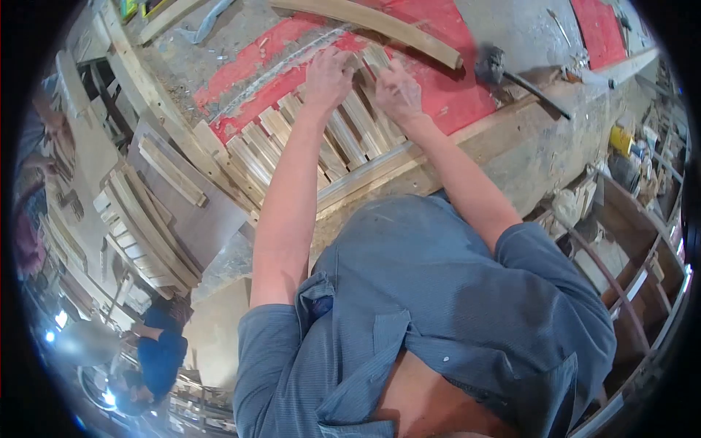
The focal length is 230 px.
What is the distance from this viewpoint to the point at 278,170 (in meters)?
0.318

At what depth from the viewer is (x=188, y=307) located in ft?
2.688

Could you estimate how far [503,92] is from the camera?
1.422 ft

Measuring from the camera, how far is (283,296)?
0.252 metres

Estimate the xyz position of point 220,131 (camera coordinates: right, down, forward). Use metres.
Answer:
(-0.314, -0.188, 0.424)

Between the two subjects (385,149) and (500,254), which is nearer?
(500,254)

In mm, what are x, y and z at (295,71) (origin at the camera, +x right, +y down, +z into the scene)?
(-125, -290, 380)

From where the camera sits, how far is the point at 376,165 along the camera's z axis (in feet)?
1.677

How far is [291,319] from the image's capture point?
0.768ft

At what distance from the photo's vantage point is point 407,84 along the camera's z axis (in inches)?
13.44

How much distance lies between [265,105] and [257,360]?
0.457 meters

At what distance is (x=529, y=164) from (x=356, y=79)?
1.720m

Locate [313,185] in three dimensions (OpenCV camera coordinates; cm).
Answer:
(-6.5, -4.2, 33.7)

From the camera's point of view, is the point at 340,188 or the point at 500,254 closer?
the point at 500,254

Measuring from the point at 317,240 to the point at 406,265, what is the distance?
369 mm

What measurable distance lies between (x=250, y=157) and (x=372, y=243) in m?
0.353

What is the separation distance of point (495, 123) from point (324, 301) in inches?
20.89

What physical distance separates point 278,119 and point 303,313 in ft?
1.239

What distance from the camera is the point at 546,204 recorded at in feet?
5.917

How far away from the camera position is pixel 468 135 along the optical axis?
46.3 cm
